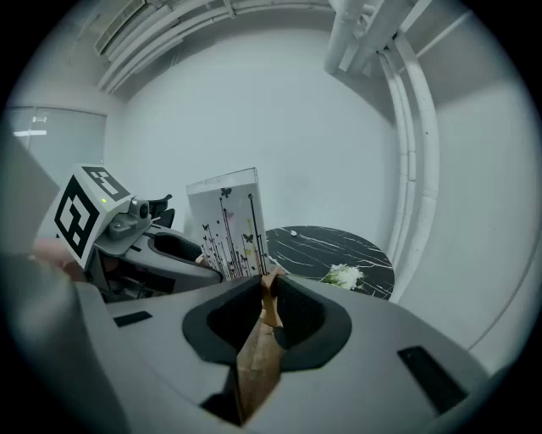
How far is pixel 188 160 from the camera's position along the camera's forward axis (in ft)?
3.226

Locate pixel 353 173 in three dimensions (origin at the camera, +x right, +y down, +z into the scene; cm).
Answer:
(60.3, -31.2, 82.1)

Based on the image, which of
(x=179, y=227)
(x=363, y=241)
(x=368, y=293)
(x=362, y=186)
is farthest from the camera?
(x=179, y=227)

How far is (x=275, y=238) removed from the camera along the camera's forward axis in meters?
0.805

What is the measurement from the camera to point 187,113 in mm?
858

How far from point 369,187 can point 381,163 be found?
0.722 feet

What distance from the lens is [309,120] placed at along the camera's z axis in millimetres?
775

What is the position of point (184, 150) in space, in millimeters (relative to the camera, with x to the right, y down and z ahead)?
(-800, -598, 963)

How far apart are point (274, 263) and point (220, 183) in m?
0.511

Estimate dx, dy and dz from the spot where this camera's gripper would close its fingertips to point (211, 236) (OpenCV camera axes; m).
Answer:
(-0.055, -0.031, 0.017)

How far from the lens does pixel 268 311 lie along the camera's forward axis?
0.363 ft

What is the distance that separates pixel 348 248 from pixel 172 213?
1273 millimetres

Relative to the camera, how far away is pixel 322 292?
75 millimetres

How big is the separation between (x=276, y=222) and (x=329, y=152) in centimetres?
66.3

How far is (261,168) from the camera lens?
3.011ft

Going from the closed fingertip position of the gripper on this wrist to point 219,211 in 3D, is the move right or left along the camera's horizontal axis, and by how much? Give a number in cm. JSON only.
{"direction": "left", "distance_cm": 4.1}

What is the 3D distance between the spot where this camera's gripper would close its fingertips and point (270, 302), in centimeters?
2.9

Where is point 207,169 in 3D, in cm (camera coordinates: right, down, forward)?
(-53.6, -38.6, 97.9)

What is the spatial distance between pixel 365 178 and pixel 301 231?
63.2 cm

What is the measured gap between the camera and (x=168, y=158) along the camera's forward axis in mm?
1007

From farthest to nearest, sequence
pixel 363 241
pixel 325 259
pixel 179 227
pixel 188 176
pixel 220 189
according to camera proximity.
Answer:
pixel 179 227 > pixel 188 176 > pixel 363 241 > pixel 325 259 > pixel 220 189

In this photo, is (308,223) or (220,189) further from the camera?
(308,223)

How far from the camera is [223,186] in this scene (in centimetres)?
10.5

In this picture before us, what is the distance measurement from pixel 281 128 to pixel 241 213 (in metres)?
0.956

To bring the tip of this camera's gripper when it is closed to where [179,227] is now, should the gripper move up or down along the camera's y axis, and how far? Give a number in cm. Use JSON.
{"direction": "down", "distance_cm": 7.2}

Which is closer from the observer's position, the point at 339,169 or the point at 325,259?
the point at 325,259

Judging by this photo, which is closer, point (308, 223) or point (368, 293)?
point (368, 293)
